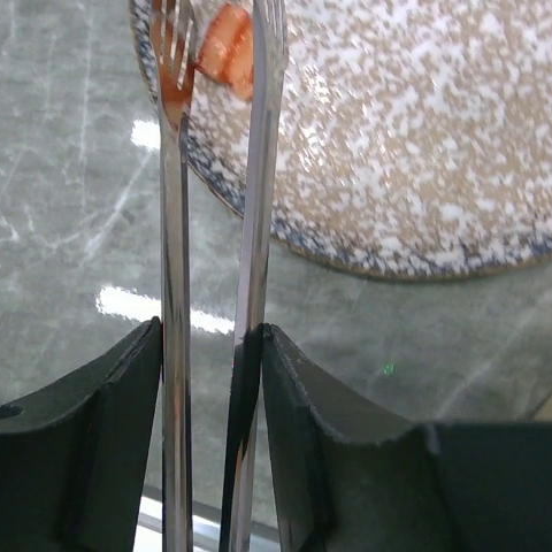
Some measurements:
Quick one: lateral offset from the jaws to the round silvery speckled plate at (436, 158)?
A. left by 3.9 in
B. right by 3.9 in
B.

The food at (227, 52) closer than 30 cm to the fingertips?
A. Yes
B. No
A.

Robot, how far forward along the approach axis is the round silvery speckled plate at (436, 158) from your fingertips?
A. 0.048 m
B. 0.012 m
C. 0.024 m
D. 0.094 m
D.

